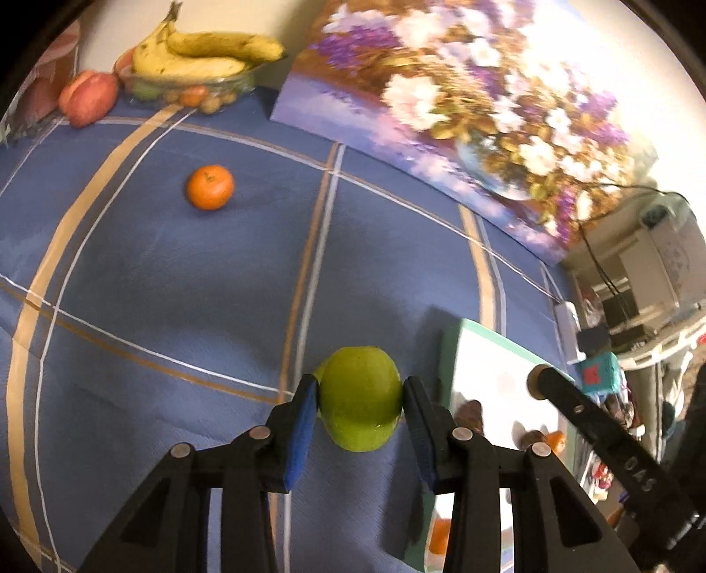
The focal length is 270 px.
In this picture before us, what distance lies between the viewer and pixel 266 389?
0.167 meters

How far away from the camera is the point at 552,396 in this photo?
125 millimetres

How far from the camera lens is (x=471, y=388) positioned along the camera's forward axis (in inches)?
9.67

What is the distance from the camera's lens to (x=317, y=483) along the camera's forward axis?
158mm

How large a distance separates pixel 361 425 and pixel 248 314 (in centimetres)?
11.7

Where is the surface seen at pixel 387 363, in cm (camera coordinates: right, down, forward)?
(1.3, 2.3, 11.2)

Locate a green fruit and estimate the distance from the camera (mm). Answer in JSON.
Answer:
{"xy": [358, 403], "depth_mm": 103}

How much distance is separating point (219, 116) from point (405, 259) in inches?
10.95

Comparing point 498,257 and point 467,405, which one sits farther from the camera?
point 498,257

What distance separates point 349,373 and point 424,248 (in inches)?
8.38

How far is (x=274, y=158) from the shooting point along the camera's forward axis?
0.781ft

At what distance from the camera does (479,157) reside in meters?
0.303

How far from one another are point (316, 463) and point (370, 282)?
153 mm

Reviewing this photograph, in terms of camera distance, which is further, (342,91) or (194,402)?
(342,91)

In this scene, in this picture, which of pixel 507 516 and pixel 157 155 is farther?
pixel 507 516

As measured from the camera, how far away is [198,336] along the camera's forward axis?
0.157m

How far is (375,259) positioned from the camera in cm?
24.6

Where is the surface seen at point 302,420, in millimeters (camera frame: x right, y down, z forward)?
(-18, 36, 83)
